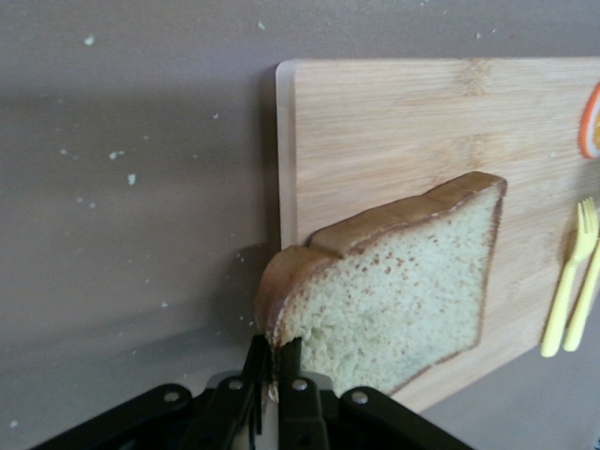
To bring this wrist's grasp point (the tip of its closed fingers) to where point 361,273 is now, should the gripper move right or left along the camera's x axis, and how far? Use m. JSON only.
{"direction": "right", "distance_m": 0.036}

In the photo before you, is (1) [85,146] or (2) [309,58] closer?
(1) [85,146]

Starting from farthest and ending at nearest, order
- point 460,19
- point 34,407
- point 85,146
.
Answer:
point 460,19 > point 34,407 > point 85,146

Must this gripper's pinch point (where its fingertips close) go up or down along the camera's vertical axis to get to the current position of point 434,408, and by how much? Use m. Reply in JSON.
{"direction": "down", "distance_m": 0.091}

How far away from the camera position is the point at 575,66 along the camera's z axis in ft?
0.684

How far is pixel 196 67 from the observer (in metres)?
0.130

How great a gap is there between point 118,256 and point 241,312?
63 mm

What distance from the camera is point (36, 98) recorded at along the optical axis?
112mm

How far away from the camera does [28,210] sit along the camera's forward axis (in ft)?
0.397

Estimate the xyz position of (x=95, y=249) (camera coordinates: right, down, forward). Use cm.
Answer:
(-7.8, 0.9, 13.5)

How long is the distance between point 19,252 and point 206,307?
0.074 m

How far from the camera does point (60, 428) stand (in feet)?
0.504

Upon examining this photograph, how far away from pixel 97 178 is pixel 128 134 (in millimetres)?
19

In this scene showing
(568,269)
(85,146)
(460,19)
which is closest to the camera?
(85,146)

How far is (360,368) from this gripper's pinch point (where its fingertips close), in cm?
4.2

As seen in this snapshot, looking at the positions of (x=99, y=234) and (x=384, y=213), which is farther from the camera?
(x=384, y=213)

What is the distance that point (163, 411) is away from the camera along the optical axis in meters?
0.103

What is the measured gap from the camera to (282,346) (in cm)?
14.5

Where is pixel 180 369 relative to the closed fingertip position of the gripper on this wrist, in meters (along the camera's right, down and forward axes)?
(-0.047, 0.008, 0.008)

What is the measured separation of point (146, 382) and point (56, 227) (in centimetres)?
8.3

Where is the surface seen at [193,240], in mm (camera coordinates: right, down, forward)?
(-46, 6, 152)

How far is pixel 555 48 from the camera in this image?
215 millimetres

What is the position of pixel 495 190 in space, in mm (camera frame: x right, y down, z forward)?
(96, -18, 179)

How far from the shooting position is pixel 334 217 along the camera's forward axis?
167 mm

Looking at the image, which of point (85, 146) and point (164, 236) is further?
point (164, 236)

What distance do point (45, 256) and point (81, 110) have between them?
0.175 ft

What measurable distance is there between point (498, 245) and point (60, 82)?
9.71 inches
